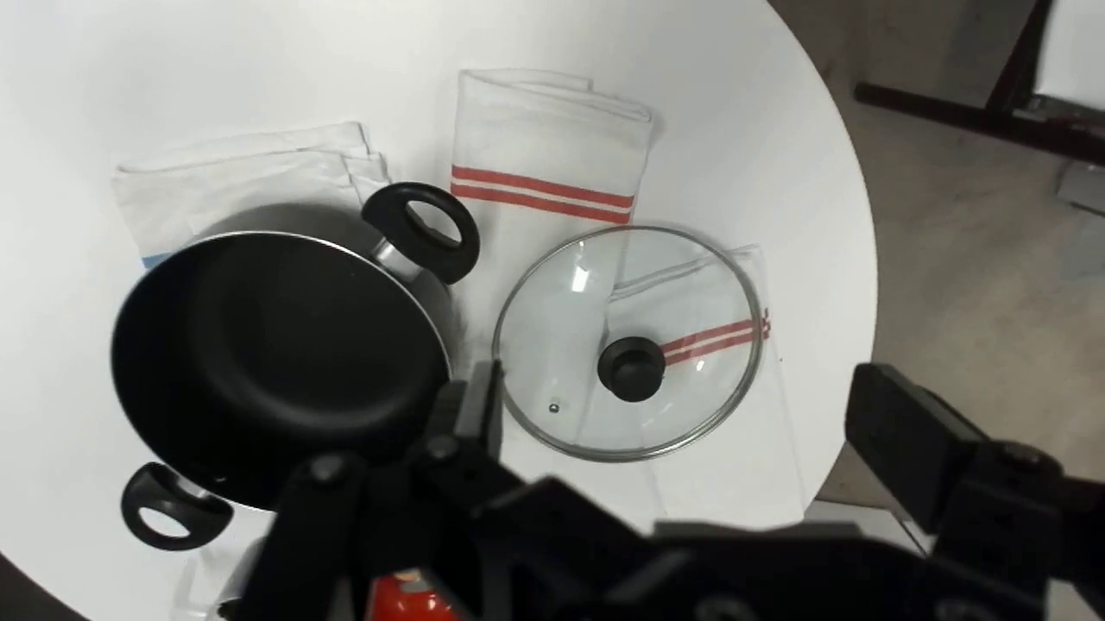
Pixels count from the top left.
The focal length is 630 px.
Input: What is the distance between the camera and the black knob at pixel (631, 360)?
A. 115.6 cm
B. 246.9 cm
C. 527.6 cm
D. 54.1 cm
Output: D
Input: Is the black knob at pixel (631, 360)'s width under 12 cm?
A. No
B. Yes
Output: B
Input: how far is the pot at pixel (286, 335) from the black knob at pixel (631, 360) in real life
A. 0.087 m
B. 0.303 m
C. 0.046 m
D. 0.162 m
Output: B
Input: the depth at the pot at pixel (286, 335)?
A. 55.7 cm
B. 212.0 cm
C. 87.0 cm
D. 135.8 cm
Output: A
